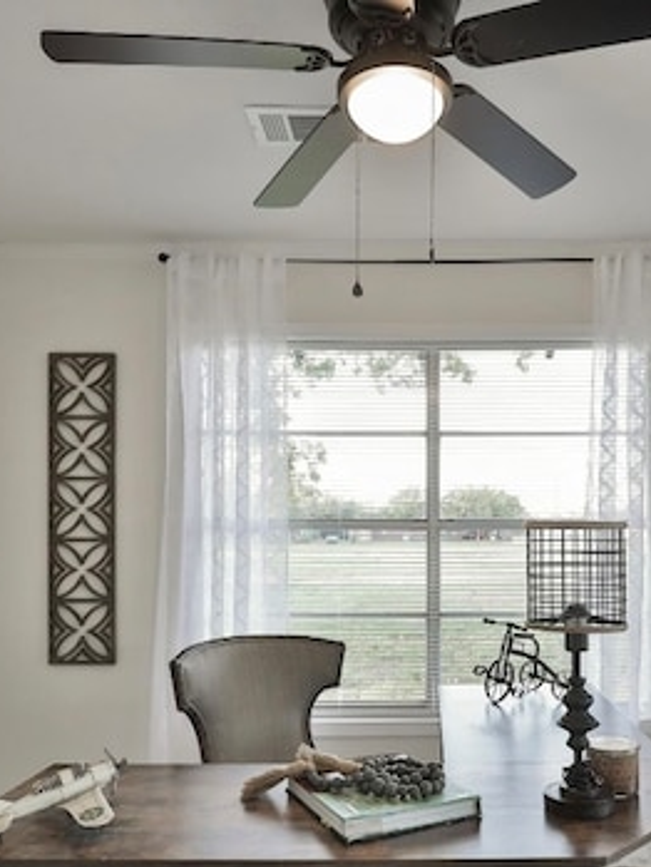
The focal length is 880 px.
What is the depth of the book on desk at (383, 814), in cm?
173.4
